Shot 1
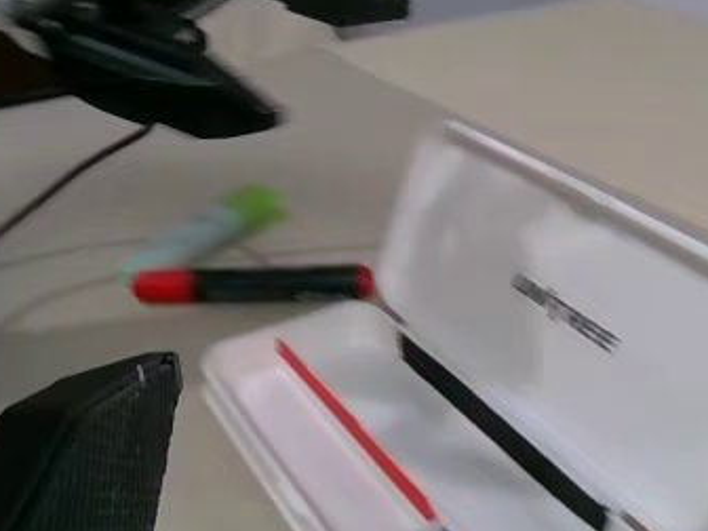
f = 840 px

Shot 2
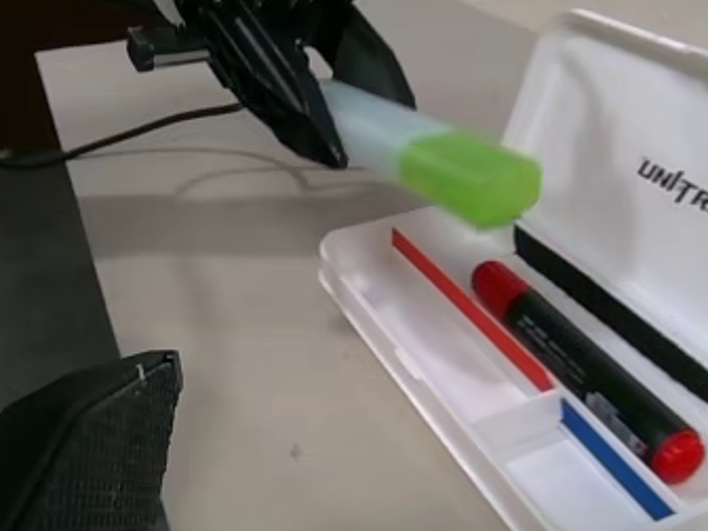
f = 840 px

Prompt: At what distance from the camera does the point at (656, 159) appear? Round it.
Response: ~0.31 metres

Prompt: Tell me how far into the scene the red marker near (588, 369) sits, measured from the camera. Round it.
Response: ~0.27 metres

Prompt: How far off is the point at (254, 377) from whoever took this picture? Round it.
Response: ~0.31 metres

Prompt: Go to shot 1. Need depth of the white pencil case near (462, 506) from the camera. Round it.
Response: ~0.28 metres

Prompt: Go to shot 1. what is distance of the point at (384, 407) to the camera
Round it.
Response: ~0.34 metres

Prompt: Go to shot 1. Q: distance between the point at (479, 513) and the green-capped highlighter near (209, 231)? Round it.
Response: ~0.26 metres

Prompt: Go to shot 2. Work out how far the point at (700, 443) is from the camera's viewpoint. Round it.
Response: ~0.24 metres

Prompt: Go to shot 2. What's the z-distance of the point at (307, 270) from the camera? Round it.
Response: ~0.38 metres

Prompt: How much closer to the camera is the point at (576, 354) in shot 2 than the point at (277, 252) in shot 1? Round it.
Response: 0.19 metres

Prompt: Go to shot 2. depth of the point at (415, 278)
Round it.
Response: ~0.35 metres

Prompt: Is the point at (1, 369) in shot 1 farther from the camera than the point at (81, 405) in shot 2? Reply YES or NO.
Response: YES

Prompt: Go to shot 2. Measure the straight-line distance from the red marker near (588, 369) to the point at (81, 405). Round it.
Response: ~0.22 metres

